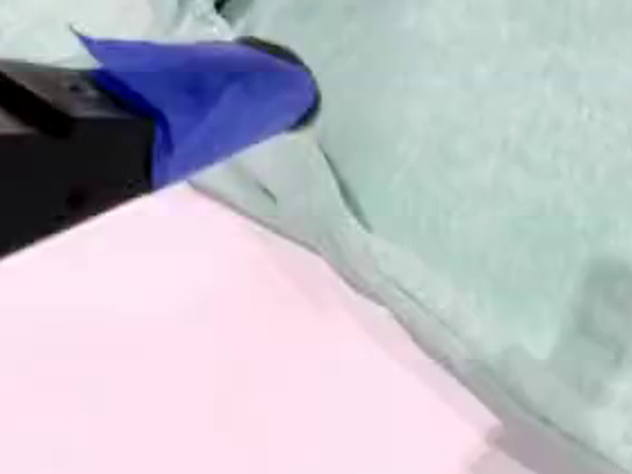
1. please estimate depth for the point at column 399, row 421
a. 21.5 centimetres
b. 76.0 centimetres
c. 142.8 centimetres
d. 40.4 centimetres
a
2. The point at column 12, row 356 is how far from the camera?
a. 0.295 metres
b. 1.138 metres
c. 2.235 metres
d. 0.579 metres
a
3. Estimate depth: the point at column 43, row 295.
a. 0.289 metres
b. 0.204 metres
a
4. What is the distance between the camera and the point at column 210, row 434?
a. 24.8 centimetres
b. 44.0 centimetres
a
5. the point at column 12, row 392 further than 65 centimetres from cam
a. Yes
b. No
b
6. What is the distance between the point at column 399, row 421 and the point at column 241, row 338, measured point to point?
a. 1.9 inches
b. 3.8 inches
a
